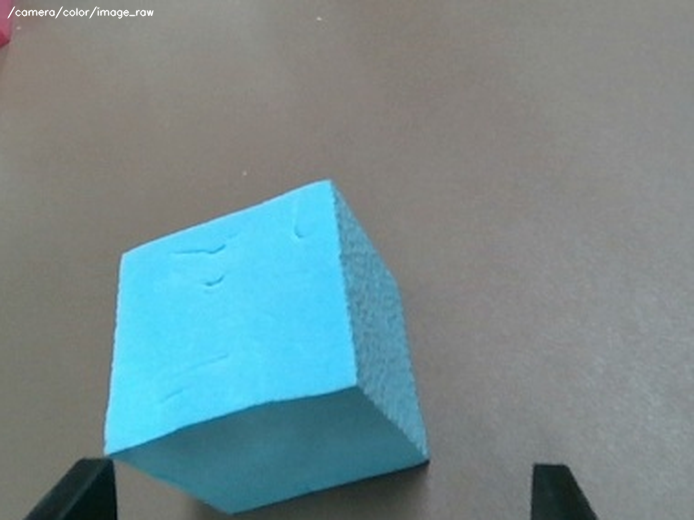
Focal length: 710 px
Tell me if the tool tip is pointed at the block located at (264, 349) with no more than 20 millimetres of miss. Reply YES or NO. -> NO
